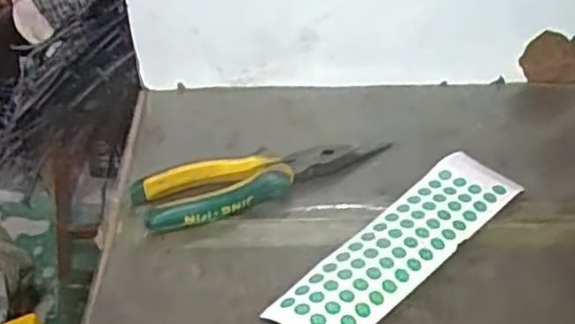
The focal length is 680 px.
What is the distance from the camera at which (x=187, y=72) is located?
1.975 feet

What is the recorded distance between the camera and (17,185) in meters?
1.69

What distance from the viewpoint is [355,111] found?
0.57 meters

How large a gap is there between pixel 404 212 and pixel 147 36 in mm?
267

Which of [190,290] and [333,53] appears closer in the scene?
[190,290]

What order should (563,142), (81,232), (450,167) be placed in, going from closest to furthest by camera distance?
1. (450,167)
2. (563,142)
3. (81,232)

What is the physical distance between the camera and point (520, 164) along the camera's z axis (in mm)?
547

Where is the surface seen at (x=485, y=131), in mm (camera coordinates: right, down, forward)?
(170, -26, 574)

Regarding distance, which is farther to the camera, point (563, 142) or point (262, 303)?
point (563, 142)

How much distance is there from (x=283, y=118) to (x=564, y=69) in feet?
0.87

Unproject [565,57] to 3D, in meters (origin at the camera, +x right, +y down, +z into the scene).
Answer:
(0.252, -0.094, 0.605)

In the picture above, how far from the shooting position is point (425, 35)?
23.14 inches

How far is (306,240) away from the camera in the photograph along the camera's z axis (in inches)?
18.30

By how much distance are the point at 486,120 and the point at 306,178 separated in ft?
0.60

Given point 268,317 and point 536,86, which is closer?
point 268,317

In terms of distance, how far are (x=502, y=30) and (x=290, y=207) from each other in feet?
0.83

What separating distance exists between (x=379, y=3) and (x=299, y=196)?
18.9 cm

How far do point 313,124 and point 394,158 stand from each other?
7.8cm

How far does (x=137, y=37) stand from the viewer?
0.58 m

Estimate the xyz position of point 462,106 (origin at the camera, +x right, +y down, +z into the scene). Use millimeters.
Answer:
(156, -49, 596)

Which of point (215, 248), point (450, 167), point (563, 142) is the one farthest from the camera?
point (563, 142)

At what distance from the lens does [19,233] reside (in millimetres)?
1564

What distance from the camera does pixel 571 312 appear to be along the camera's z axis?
0.42 meters
